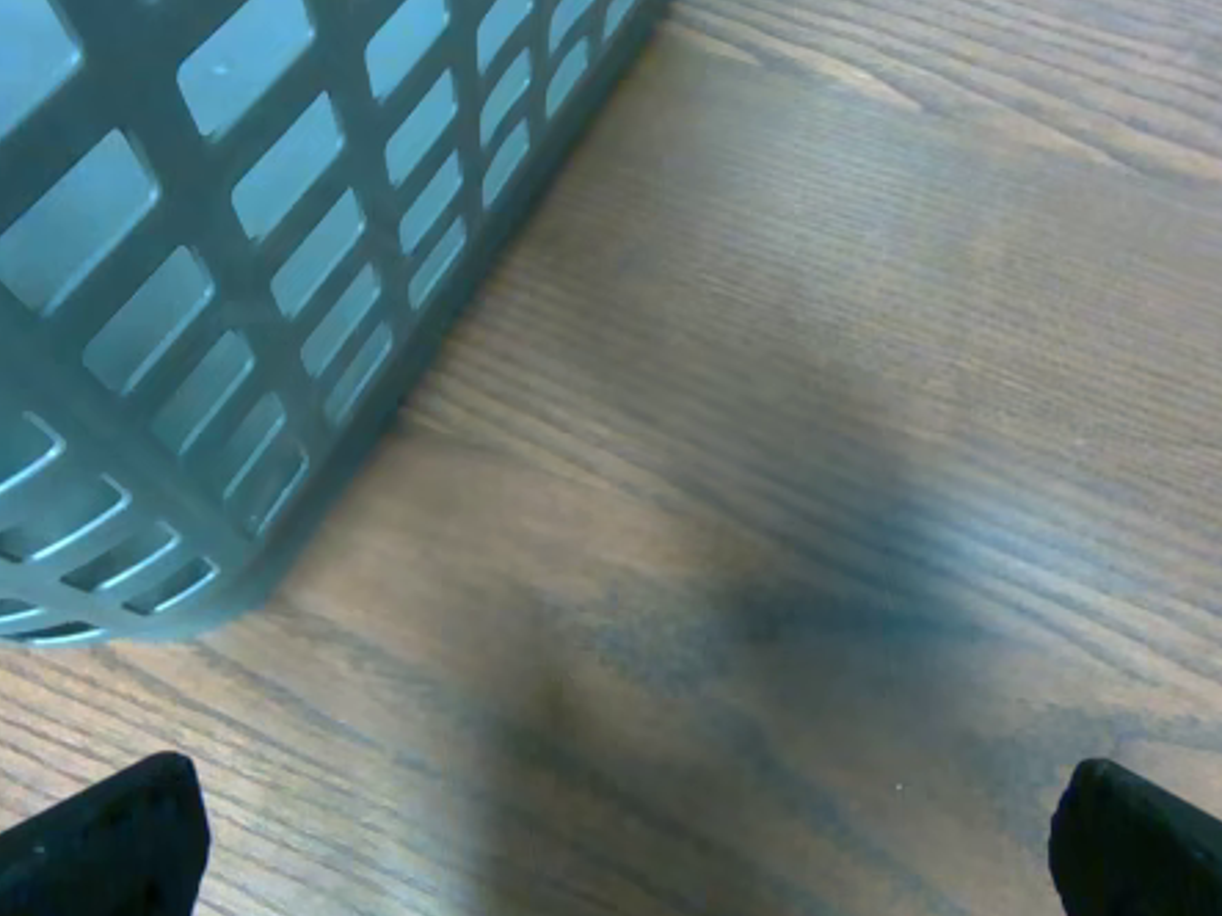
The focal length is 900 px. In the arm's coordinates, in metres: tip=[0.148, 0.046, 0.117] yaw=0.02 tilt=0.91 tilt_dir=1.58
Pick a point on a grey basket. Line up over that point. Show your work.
Grey basket: pixel (95, 271)
Where the gripper would land: (606, 872)
Error right in the picture ≈ -0.068 m
Error up in the picture ≈ 0.064 m
Picture right, in the arm's axes = (cos(yaw), sin(yaw)) = (cos(0.02), sin(0.02)) = (1.000, 0.020)
Picture up, in the arm's axes = (-sin(yaw), cos(yaw)) = (-0.020, 1.000)
Move = error right × picture right + error up × picture up = -0.068 × (1.000, 0.020) + 0.064 × (-0.020, 1.000) = (-0.069, 0.063) m
Target = tip + move = (0.148, 0.046) + (-0.069, 0.063) = (0.079, 0.109) m
Length of the move = √((-0.069)² + 0.063²) = 0.093 m
Lined up before moving (within 0.02 m)? 0.093 ≥ 0.02, so no
